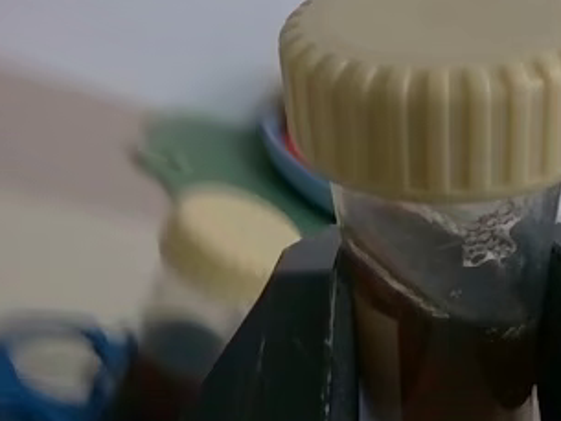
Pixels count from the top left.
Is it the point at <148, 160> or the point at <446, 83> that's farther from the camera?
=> the point at <148, 160>
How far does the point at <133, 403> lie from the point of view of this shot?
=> approx. 0.196 m
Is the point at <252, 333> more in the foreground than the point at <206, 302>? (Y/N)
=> Y
